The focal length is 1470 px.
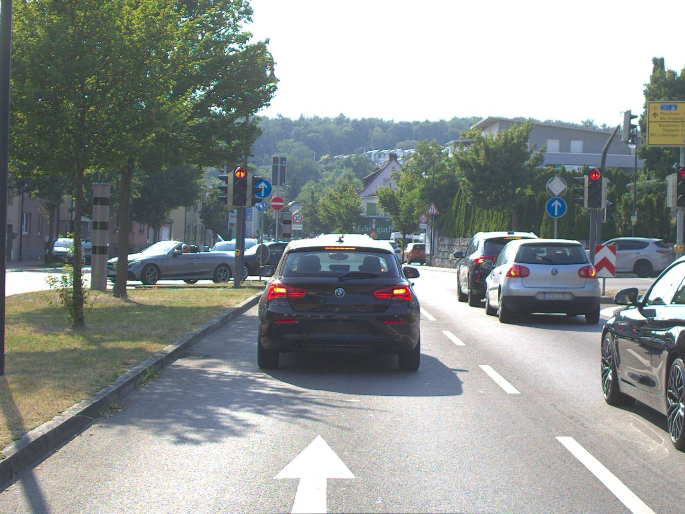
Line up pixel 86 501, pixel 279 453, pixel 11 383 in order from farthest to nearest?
pixel 11 383
pixel 279 453
pixel 86 501

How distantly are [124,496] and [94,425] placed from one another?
8.97ft

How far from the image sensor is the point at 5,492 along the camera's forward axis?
8.28 m

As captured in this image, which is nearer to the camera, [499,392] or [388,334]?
[499,392]

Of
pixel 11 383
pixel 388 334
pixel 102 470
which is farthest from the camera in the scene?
pixel 388 334

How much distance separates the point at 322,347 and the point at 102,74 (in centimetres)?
540

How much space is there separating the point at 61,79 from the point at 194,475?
1035 centimetres

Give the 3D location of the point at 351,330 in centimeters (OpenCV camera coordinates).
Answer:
(9, 76, 1523)

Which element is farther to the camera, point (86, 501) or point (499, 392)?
point (499, 392)

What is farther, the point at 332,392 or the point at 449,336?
the point at 449,336

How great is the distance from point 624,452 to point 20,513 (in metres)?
4.42

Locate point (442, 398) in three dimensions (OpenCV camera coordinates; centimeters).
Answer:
(92, 130, 1359)

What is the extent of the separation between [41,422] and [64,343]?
7129mm

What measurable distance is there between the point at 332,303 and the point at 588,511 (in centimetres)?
744

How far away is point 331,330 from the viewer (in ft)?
50.0

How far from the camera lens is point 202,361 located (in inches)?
664

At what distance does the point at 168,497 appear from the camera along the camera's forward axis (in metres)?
8.35

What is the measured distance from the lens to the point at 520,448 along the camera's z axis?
10.4 metres

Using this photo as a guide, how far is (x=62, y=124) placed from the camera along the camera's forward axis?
18.5 meters

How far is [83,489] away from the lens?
853cm

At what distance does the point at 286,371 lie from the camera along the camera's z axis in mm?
15912

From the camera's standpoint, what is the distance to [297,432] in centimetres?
1103

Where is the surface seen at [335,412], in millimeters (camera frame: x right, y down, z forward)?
(-62, 1298, 12314)
